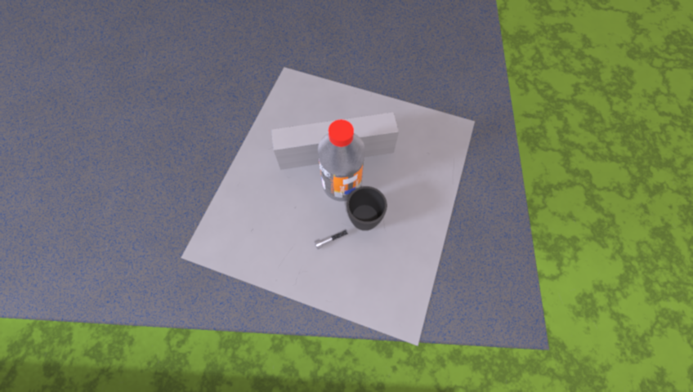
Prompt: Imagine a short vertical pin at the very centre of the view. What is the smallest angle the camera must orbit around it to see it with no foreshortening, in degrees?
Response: 67 degrees.

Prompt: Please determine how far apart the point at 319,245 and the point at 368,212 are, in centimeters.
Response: 8.8 centimetres.

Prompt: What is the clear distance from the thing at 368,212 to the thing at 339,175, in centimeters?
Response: 0.8 centimetres.

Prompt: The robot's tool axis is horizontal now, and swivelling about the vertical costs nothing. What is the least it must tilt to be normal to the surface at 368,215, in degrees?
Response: 90 degrees.

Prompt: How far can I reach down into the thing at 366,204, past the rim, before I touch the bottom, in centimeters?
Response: 4.8 centimetres.

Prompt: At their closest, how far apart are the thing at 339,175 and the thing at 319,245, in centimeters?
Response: 4.7 centimetres.

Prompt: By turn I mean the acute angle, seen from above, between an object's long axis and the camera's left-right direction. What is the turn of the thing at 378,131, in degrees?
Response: 10 degrees.

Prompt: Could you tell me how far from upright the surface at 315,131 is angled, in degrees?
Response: 90 degrees.

